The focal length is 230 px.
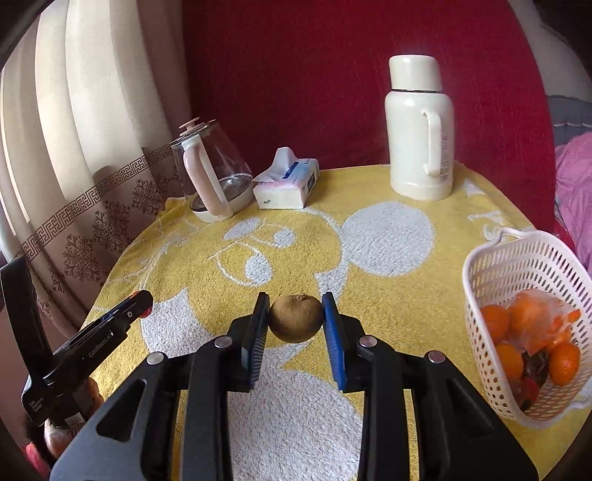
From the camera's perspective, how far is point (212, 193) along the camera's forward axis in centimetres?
35.4

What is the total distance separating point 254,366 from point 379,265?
21.6 centimetres

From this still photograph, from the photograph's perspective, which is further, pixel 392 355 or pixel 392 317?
pixel 392 317

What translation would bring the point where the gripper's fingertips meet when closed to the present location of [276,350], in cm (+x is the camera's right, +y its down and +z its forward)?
(-1.7, 6.7, 7.3)

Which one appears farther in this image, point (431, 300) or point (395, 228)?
point (395, 228)

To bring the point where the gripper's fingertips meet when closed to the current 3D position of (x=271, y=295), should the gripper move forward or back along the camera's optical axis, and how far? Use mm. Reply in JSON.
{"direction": "forward", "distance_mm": 130}

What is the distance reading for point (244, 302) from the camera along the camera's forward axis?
0.261 meters

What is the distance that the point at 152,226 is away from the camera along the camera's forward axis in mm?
453

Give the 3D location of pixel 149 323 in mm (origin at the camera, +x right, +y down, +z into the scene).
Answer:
(-202, 114, 258)

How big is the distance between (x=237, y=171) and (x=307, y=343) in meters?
0.366

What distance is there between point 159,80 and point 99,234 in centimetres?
69.6

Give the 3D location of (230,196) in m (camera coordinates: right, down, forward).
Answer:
(-0.122, -0.089, 0.424)

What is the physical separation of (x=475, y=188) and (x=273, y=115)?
79.4cm

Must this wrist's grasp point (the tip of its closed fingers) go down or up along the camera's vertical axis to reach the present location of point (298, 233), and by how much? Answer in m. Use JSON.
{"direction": "up", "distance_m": 0.050}

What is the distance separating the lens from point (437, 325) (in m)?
0.175

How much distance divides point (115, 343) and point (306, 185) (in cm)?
37.3

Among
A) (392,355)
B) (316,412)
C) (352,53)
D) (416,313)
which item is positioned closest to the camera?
(392,355)

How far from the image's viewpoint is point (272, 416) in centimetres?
14.9

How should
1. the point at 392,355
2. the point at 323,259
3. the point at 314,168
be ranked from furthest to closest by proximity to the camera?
the point at 314,168
the point at 323,259
the point at 392,355

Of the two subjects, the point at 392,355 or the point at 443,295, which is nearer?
the point at 392,355

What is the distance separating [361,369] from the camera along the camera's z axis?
6.9 centimetres

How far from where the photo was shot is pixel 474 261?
14.2 cm

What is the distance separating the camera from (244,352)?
2.96 inches

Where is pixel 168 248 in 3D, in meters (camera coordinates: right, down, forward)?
(-0.235, 0.010, 0.384)

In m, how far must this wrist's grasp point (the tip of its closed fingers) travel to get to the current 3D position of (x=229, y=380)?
0.067

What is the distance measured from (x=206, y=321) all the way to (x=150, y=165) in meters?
0.772

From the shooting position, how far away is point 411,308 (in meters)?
0.199
